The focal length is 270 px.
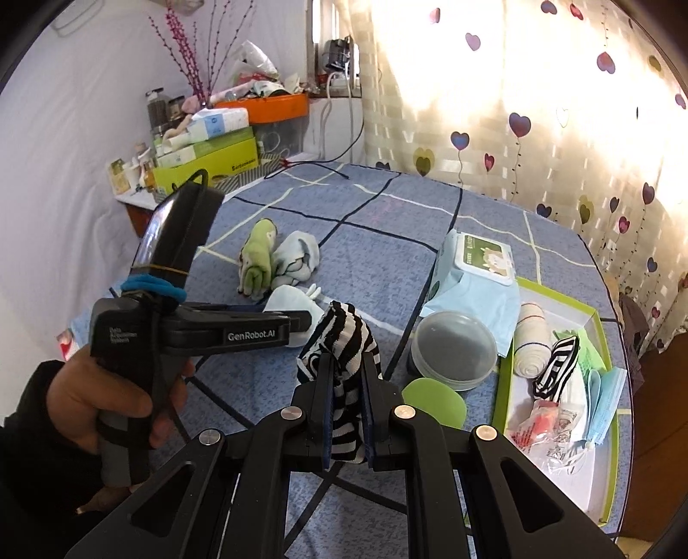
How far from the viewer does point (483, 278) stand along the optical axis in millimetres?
223

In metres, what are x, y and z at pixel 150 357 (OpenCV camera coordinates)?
(-0.100, 0.034, 0.107)

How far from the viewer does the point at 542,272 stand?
0.342m

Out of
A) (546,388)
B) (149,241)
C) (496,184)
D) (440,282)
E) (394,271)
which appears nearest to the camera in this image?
(149,241)

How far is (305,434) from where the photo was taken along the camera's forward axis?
7.3cm

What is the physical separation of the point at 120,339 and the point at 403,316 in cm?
25.7

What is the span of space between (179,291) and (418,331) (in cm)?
16.8

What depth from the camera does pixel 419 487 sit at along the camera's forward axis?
0.161 feet

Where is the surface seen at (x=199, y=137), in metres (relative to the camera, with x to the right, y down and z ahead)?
(-0.347, -0.373, 0.489)

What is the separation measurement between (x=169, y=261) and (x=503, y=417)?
258 mm

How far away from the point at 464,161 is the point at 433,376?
57.8cm

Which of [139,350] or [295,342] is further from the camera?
[295,342]

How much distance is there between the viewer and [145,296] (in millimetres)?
109

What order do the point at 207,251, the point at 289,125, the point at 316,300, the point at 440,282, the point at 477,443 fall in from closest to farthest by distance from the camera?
1. the point at 477,443
2. the point at 440,282
3. the point at 316,300
4. the point at 207,251
5. the point at 289,125

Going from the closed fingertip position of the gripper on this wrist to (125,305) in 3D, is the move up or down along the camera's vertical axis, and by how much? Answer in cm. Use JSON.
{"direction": "up", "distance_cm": 3.0}

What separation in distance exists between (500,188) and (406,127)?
0.299 m

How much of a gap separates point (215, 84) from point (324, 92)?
409 mm

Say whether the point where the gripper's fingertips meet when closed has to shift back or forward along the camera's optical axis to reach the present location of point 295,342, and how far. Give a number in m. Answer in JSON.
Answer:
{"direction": "forward", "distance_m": 0.106}

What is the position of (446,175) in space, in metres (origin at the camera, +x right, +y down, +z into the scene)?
(0.256, -0.291, 0.576)

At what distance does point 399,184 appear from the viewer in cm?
55.5

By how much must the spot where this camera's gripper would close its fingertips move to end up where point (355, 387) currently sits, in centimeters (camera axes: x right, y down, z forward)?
(0.4, 0.4, -2.1)

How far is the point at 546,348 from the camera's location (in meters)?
0.187

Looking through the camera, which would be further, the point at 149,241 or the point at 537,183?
the point at 537,183

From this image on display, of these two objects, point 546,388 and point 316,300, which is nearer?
point 546,388

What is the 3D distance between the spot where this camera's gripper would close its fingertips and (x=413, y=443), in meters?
0.067

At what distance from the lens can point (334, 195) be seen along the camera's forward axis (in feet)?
1.660

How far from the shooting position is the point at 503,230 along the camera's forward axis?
0.431 m
